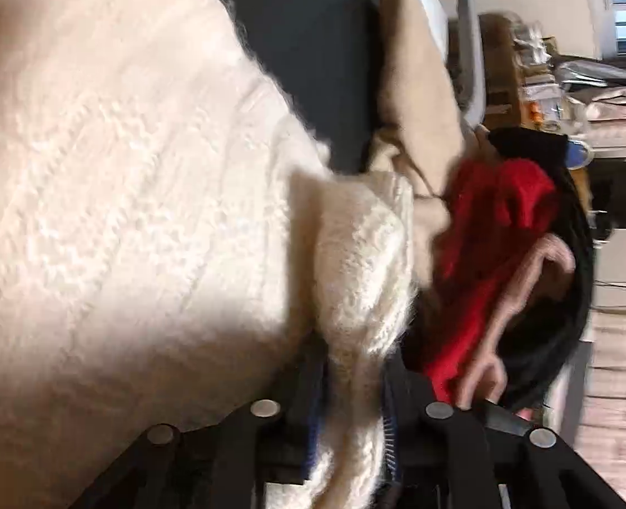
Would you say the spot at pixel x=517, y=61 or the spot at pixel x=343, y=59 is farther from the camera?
The spot at pixel x=517, y=61
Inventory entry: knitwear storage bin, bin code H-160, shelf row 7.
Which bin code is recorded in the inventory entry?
H-160
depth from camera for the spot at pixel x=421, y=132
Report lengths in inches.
11.0 inches
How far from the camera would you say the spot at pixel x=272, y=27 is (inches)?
7.4 inches
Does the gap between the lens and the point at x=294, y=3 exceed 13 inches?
No
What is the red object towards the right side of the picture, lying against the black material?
It is a piece of soft red fabric, possibly a garment.
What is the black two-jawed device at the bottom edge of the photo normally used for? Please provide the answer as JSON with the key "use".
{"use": "grasping and holding objects"}
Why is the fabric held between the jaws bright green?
The fabric held between the jaws is not green; it is cream-colored.
